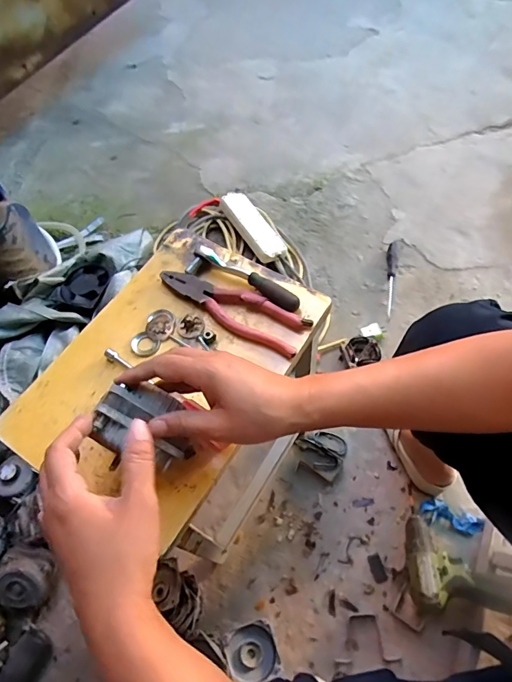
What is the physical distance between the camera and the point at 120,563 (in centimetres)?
27.5

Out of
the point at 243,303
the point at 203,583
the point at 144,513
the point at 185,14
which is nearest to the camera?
the point at 144,513

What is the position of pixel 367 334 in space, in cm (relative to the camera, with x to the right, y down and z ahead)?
(25.3, -1.5, 98.4)

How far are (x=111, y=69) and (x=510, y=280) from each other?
4.971 ft

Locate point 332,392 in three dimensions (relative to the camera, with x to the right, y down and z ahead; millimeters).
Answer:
(61, 41, 346)

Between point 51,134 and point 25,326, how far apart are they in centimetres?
81.7

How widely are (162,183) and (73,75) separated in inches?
25.88

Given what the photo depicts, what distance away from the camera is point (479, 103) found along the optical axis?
4.603 feet

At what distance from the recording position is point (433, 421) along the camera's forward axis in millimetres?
360

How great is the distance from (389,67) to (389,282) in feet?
3.260

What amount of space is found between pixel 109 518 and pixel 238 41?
1778 mm

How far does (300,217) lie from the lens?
46.38 inches

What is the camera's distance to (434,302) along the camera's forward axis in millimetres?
1034

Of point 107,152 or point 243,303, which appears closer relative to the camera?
point 243,303

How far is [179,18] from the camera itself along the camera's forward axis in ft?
5.396

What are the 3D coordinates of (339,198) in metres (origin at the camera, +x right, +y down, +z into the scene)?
(0.228, -0.390, 1.187)

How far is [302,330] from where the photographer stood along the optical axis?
0.492 metres

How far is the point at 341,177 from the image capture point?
4.065 ft

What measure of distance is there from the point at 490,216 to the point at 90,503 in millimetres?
1165

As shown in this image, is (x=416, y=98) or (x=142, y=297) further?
(x=416, y=98)

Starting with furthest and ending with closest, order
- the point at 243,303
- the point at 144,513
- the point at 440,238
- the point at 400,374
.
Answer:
the point at 440,238, the point at 243,303, the point at 400,374, the point at 144,513

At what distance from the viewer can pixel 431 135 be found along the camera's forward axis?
4.446 ft
